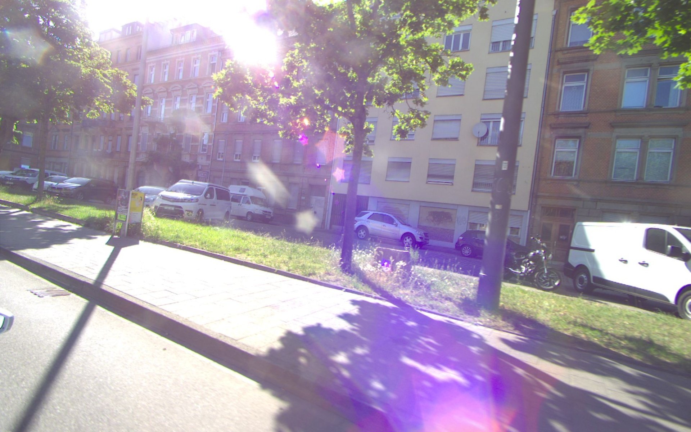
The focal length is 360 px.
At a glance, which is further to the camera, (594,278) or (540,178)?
(540,178)

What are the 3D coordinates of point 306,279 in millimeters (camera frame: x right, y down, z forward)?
(-760, 983, 6700)

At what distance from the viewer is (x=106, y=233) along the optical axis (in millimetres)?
10101

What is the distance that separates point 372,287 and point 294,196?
2356cm

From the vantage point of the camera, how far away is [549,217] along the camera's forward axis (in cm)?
2002

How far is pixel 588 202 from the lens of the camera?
18.9m

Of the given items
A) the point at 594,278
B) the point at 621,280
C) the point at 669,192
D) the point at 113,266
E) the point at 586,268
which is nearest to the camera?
the point at 113,266

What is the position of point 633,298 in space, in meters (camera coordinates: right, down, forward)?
(8.18, 2.00, 10.14)

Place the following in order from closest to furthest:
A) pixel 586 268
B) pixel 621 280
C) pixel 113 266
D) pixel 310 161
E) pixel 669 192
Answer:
pixel 113 266, pixel 621 280, pixel 586 268, pixel 669 192, pixel 310 161

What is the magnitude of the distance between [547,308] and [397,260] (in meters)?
2.79

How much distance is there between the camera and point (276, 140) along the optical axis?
3028 centimetres

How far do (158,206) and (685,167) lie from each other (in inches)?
963

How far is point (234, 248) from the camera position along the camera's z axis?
8.91 m

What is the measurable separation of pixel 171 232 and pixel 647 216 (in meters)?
21.6

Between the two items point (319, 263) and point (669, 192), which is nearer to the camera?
point (319, 263)

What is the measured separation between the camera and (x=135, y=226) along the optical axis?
10.1m

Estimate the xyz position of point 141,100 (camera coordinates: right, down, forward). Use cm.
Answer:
(-571, -333, 985)

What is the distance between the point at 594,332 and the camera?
5.07 m

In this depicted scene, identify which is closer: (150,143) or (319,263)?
(319,263)

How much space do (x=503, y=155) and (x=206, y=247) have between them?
6.87 meters

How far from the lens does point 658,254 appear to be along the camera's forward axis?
25.8 feet

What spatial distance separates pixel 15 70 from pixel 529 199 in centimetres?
2393

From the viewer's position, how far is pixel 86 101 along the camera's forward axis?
57.0 ft
